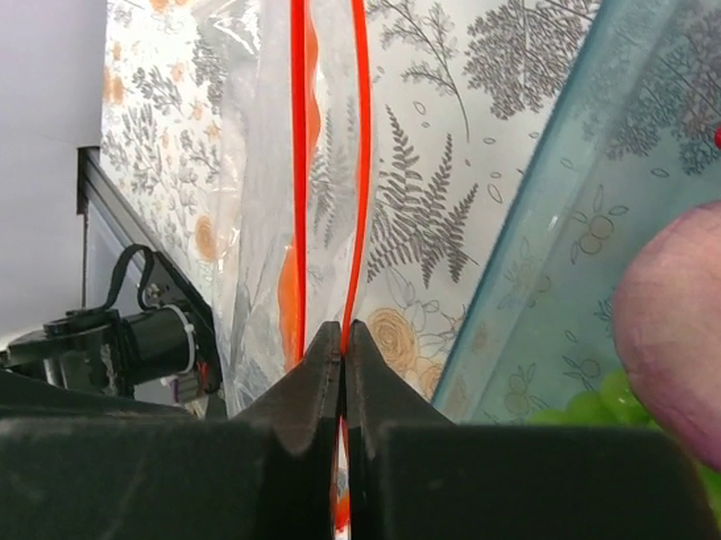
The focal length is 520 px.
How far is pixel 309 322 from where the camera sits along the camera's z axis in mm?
352

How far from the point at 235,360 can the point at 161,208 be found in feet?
0.562

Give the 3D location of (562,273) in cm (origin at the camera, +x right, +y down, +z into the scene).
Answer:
(8.4, 0.1, 21.7)

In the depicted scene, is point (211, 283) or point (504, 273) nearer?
point (504, 273)

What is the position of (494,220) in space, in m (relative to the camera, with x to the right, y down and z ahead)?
(0.061, -0.022, 0.236)

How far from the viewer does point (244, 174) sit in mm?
381

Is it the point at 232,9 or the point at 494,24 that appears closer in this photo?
the point at 494,24

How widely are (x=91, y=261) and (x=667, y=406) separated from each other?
717 mm

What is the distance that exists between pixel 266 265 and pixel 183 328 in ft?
0.416

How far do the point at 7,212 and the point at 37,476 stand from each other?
28.12 inches

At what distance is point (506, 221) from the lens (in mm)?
232

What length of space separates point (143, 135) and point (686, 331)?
0.497 metres

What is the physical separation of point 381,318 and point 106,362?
0.232 meters

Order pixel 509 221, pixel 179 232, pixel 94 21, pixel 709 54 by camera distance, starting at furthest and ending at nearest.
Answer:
pixel 94 21 > pixel 179 232 > pixel 509 221 > pixel 709 54

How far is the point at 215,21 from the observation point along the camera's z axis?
0.375 m

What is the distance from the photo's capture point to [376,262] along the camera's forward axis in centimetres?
29.5

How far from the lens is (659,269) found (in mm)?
139

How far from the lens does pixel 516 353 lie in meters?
0.239

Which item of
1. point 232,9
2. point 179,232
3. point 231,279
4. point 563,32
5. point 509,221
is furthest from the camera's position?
point 179,232

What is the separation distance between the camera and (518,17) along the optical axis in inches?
8.37

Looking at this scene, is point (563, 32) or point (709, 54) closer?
point (709, 54)

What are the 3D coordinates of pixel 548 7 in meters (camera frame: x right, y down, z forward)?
(0.074, -0.103, 0.203)

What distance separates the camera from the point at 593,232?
20.5 cm
